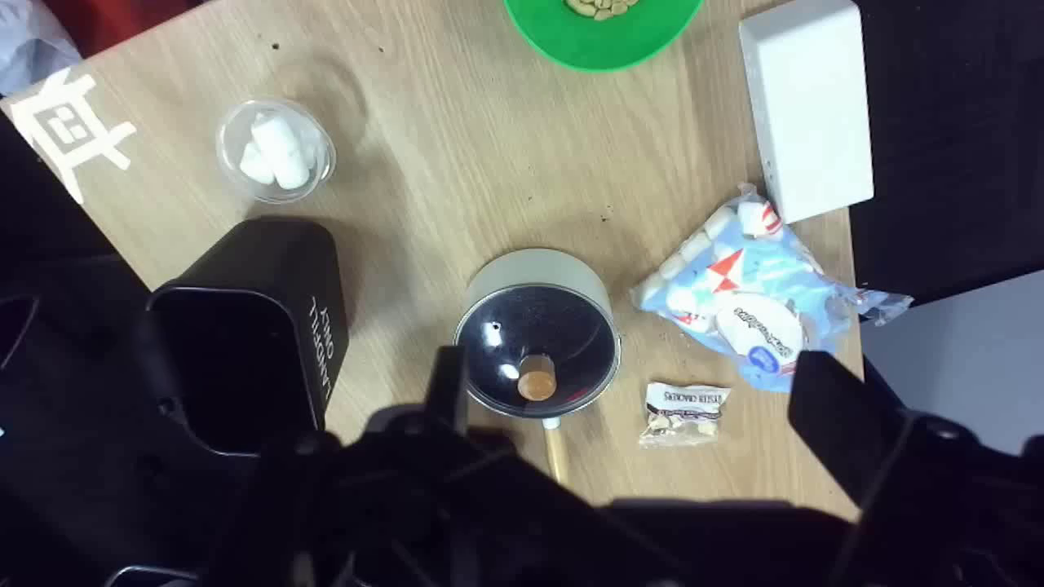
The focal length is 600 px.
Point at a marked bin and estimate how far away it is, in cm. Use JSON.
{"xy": [285, 260], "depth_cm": 52.7}
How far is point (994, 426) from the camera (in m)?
1.28
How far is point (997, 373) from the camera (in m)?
1.37
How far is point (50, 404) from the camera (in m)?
1.71
